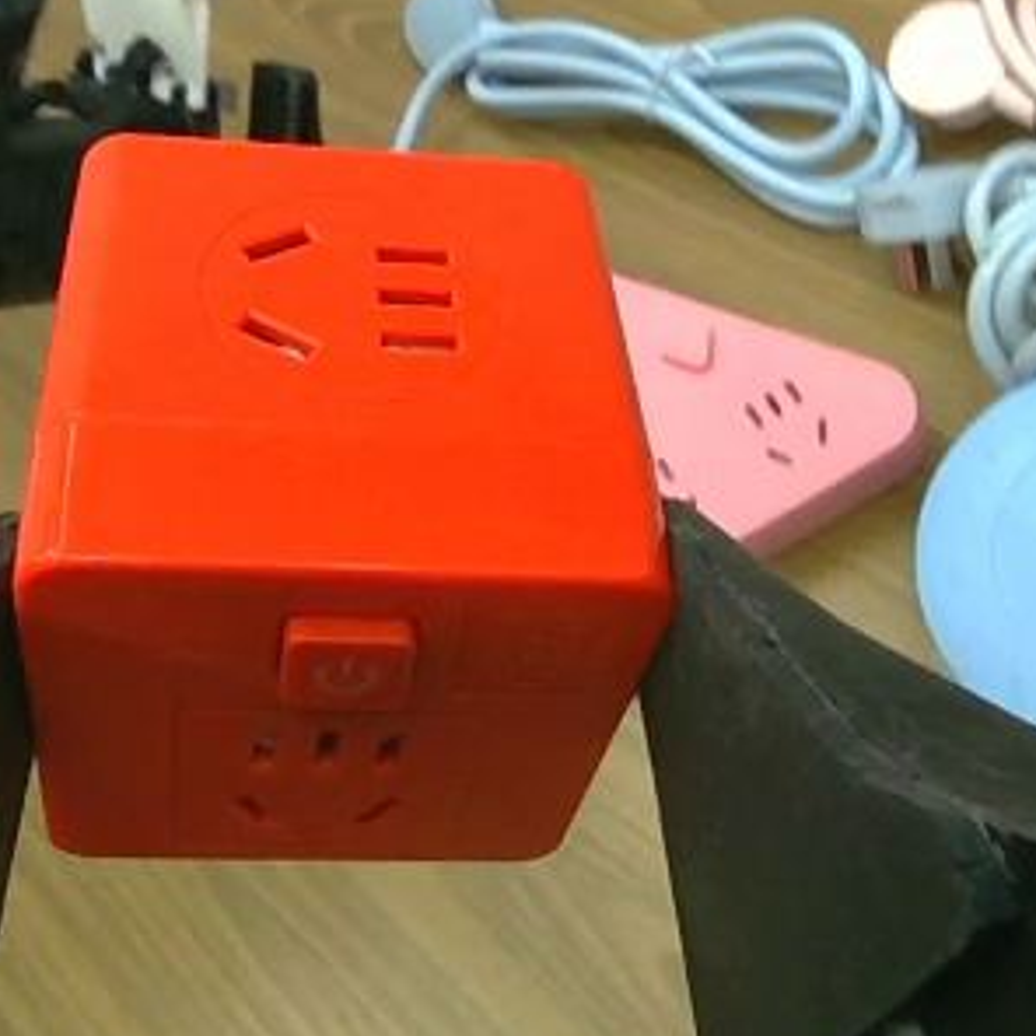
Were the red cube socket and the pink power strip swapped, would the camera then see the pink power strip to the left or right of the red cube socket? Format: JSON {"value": "left"}
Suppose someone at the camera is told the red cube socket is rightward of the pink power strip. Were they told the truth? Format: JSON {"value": "no"}
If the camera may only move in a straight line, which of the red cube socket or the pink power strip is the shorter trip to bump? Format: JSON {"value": "the red cube socket"}
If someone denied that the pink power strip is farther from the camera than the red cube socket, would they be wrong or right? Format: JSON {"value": "wrong"}
